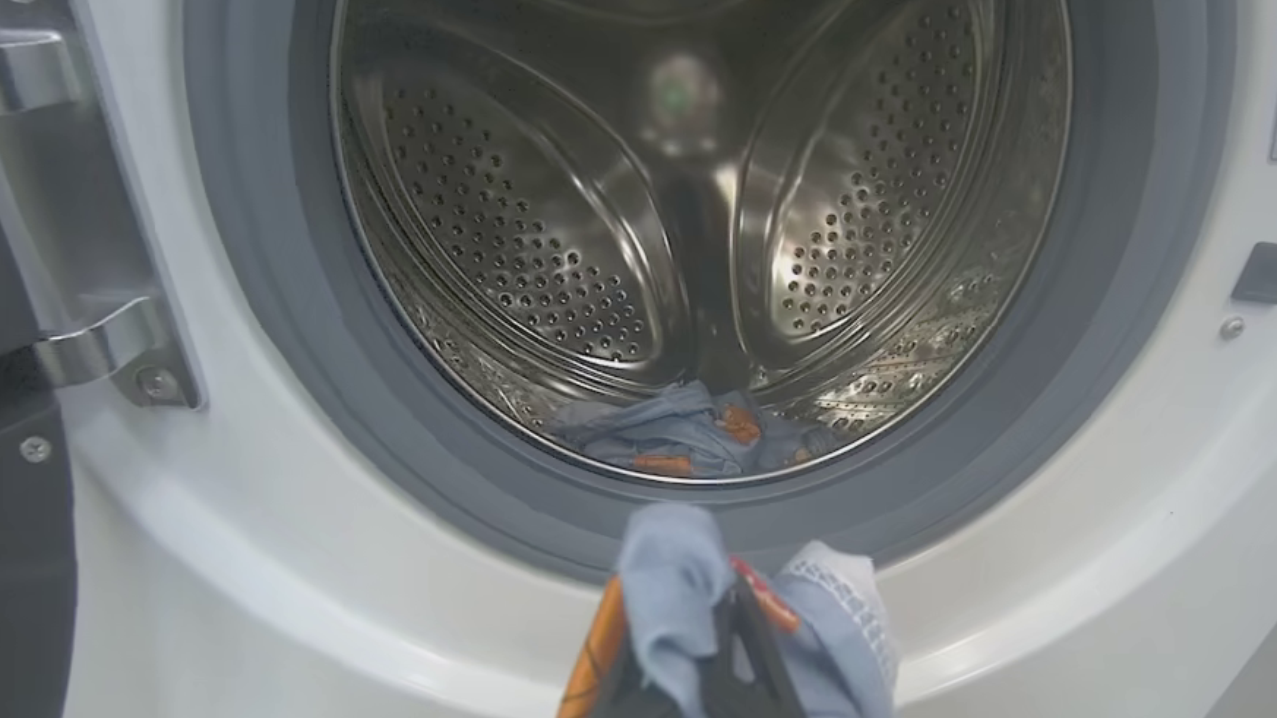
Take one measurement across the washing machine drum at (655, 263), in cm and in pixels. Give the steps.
Physical size ≈ 31.7 cm
Opposite edges: (236, 263), (1182, 263)
Size in pixels = 1182 − 236 = 946 px
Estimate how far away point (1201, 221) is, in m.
0.250
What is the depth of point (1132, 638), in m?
0.350
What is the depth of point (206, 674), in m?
0.305
